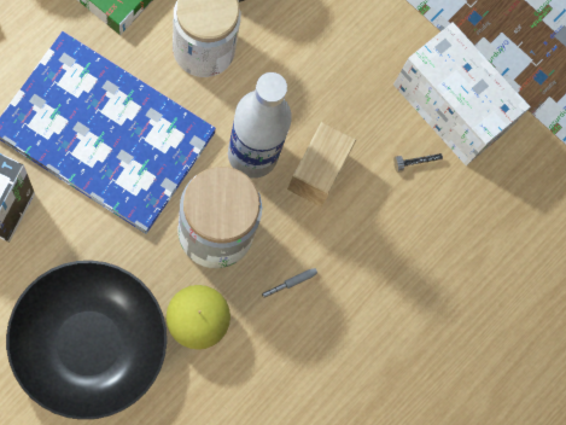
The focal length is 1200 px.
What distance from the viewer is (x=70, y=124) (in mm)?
1373

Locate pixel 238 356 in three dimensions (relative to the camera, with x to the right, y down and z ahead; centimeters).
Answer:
(-5.0, 16.3, 135.0)

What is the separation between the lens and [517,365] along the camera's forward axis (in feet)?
4.532

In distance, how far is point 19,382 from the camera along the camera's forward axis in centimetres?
127.7

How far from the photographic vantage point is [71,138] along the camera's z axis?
1.369 m

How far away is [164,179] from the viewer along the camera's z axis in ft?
4.493

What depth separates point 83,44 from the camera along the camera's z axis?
1.419 metres

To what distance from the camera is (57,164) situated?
136.0cm

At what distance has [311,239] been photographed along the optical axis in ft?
4.564

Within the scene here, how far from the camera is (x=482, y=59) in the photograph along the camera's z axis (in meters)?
1.368
